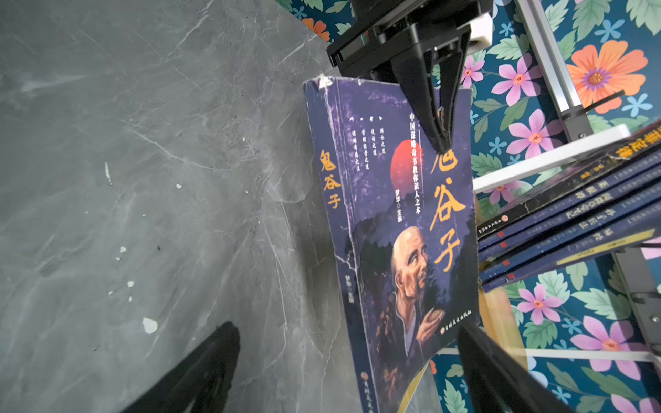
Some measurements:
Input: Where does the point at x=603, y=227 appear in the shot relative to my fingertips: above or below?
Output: Above.
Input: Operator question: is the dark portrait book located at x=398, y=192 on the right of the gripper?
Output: Yes.
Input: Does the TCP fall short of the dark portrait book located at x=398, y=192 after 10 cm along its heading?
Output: No.
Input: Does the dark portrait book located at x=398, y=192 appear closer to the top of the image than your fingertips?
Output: Yes.
